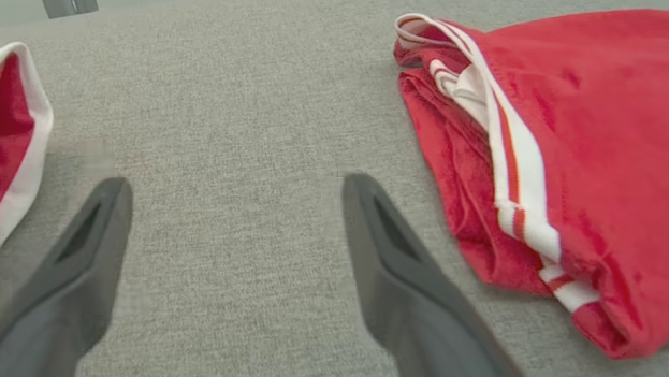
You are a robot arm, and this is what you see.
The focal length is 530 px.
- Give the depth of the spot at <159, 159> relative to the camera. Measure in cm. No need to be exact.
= 24
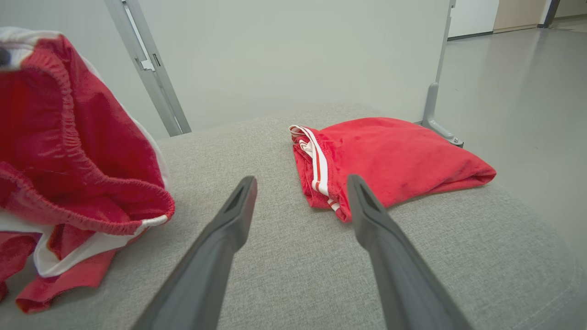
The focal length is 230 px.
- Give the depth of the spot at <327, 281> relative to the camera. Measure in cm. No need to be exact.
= 19
